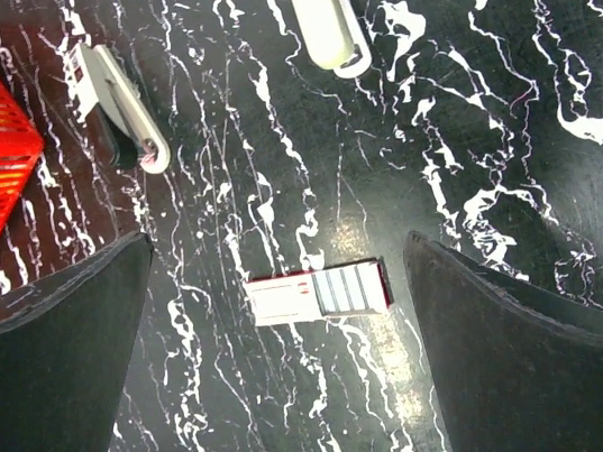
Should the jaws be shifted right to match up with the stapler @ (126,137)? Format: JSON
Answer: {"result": false}
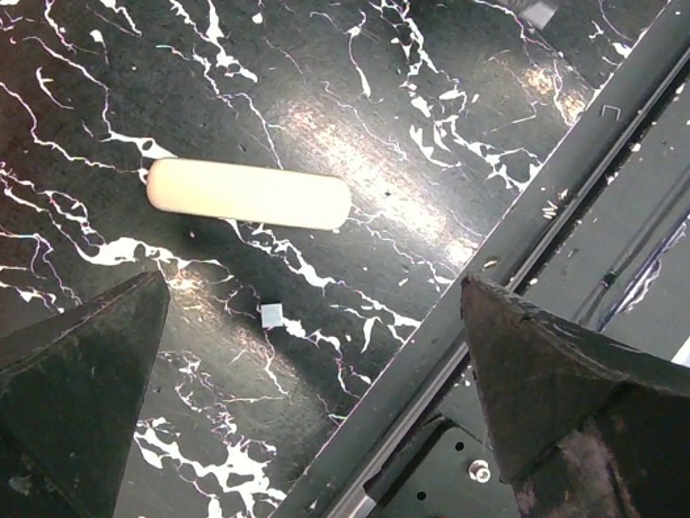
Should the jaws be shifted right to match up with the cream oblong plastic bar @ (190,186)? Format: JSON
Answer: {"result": false}
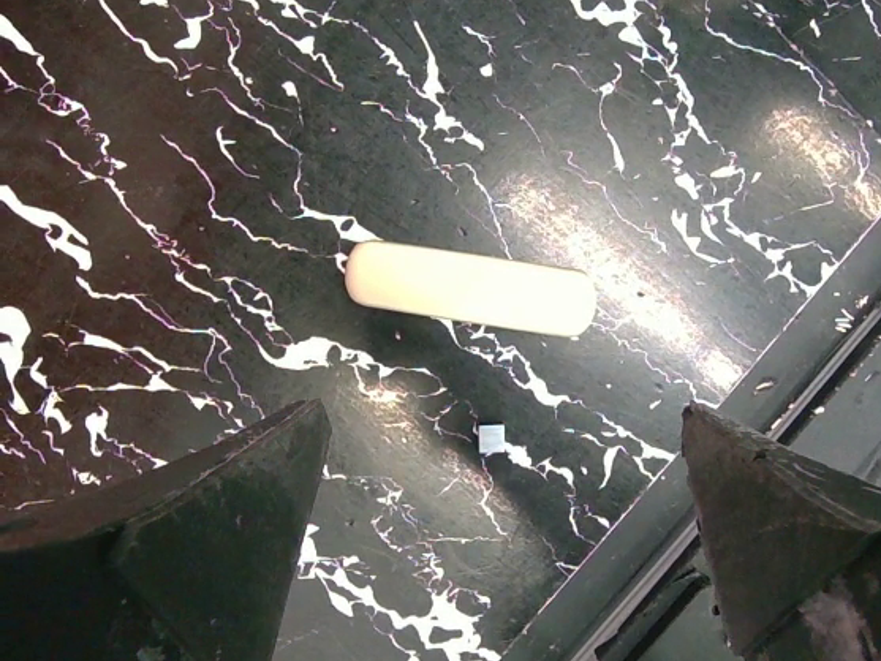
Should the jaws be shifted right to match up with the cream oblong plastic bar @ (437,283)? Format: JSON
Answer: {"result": false}
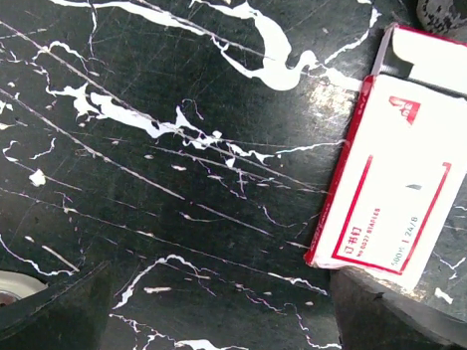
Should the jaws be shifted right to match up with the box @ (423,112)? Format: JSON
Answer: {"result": true}
